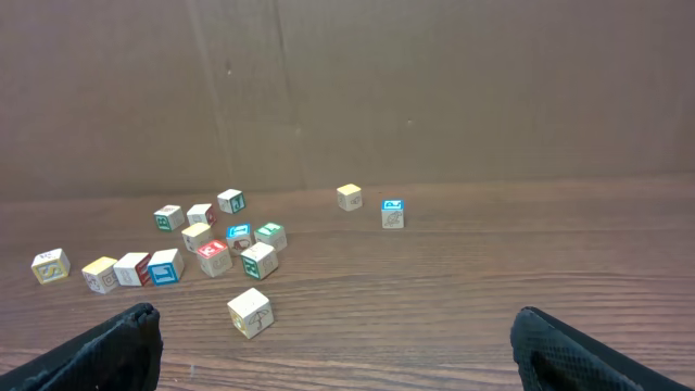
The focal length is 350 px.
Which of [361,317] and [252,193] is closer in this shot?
[361,317]

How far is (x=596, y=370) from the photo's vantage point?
68 mm

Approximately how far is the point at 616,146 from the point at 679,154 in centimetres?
9.6

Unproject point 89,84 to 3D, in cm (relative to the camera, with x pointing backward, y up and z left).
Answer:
(-64.3, 20.3, 47.0)

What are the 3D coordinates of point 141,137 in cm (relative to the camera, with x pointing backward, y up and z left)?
(-67.4, 10.9, 39.0)

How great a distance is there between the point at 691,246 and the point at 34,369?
55.5 cm

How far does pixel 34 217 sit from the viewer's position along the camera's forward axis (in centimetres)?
68.1

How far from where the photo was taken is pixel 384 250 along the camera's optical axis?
1.475 feet

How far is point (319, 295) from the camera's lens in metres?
0.385

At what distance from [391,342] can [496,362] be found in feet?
0.288

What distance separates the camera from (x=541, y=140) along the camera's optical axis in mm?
573

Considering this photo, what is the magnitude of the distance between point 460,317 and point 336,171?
0.368 m

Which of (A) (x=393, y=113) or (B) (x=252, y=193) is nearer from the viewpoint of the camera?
(A) (x=393, y=113)

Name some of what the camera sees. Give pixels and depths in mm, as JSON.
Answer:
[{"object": "wall", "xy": [434, 87], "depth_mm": 560}]

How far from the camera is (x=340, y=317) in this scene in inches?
13.82

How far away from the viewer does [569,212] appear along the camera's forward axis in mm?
485

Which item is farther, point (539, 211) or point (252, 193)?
point (252, 193)

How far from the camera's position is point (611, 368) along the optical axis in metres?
0.065
